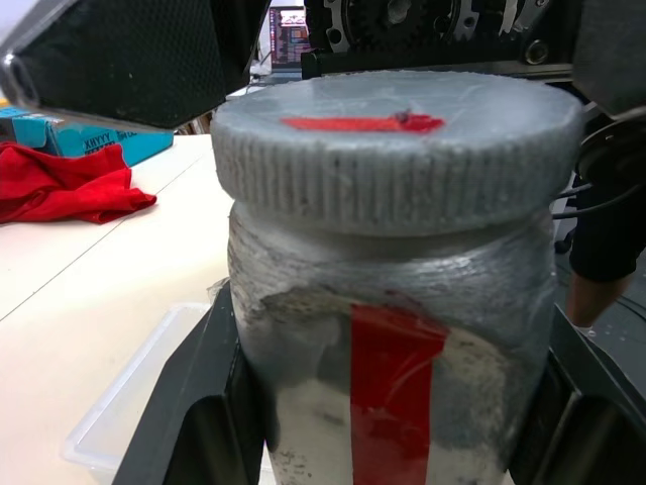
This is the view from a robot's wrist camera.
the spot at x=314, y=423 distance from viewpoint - 0.062m
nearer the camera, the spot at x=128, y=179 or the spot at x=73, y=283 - the spot at x=73, y=283
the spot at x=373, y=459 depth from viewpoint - 0.061m
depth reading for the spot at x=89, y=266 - 0.393m
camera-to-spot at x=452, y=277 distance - 0.053m
